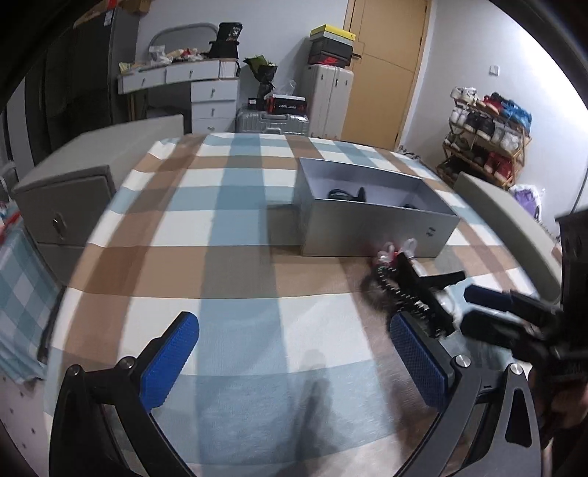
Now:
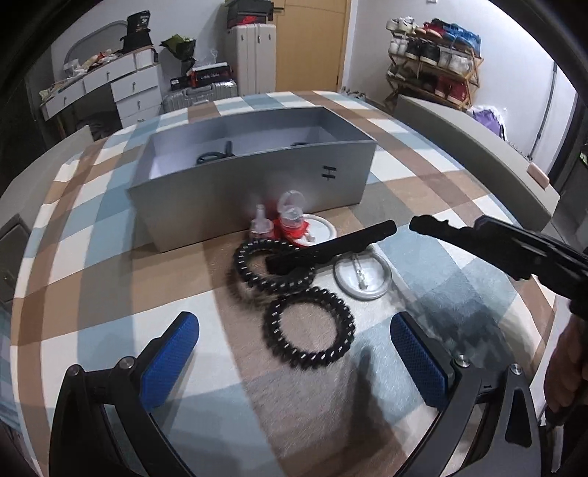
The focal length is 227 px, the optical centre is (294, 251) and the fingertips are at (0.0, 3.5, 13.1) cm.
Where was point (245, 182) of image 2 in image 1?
[378, 224]
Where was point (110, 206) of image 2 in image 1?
[229, 200]
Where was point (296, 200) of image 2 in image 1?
[411, 246]
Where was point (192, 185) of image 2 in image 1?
[347, 214]
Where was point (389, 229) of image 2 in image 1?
[460, 277]
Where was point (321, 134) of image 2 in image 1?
[414, 199]
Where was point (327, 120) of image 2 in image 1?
[421, 190]
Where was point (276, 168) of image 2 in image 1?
[400, 220]
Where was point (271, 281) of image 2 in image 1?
[402, 292]
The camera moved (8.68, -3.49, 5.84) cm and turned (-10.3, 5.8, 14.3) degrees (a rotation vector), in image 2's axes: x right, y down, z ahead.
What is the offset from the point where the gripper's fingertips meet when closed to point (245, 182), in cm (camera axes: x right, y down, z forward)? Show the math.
Match in image 1: (378, 224)
Lens distortion: too large to triangulate
Estimated depth ≈ 14.2 cm
Right of the camera ≈ -3.2 cm
Down from the camera ≈ -4.5 cm
From the fingertips = (right, down, depth) − fingertips = (-3.2, -4.5, 14.2) − (0.0, 3.5, 13.1) = (-3.2, -8.0, 1.1) cm
Between the fingers? no
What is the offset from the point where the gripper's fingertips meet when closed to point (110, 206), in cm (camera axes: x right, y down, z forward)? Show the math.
Match in image 1: (229, 200)
Lens distortion: too large to triangulate
Estimated depth ≈ 19.2 cm
Right of the camera ≈ -21.1 cm
Down from the camera ≈ -5.1 cm
From the fingertips = (right, down, depth) − fingertips = (-21.1, -5.1, 19.2) − (0.0, 3.5, 13.1) = (-21.1, -8.6, 6.1) cm
Between the fingers? no
